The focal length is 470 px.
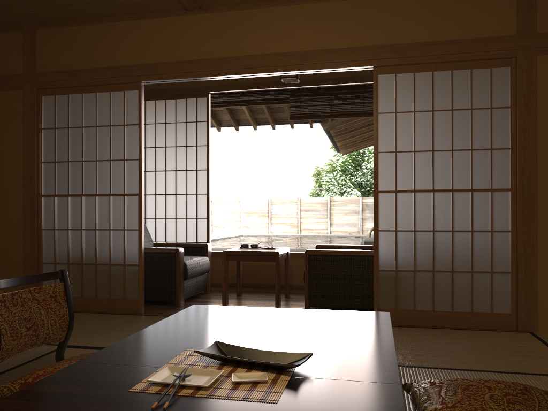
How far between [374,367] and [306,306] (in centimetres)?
259

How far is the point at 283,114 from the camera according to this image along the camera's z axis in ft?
22.7

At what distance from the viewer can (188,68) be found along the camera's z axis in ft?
12.6

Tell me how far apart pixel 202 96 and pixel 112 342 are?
3.40 m

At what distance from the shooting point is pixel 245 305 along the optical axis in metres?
4.34

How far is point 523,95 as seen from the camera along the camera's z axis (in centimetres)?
333

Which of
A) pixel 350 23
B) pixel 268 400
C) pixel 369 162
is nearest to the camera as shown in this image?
pixel 268 400

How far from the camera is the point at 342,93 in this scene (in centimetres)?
533

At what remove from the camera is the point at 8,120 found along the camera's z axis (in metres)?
4.21

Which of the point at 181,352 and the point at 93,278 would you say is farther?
the point at 93,278

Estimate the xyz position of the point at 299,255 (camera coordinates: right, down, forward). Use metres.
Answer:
(0.29, 0.45, 5.36)

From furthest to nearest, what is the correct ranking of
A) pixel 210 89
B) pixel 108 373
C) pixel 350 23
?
pixel 210 89 → pixel 350 23 → pixel 108 373

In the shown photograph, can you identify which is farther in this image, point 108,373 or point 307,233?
point 307,233

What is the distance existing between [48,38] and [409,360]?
3891 mm

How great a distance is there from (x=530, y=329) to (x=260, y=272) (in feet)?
9.49

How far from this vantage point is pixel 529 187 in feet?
10.9

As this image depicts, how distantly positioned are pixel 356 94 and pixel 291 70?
71.6 inches

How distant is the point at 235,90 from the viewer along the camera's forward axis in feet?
18.1

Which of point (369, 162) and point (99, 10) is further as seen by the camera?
point (369, 162)

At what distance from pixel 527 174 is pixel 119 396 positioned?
10.2 feet

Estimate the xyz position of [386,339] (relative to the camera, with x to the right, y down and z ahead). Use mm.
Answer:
(417, 463, 1763)

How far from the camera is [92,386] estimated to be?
50.6 inches

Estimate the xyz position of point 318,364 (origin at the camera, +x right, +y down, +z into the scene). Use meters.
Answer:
(0.14, 0.46, 1.47)
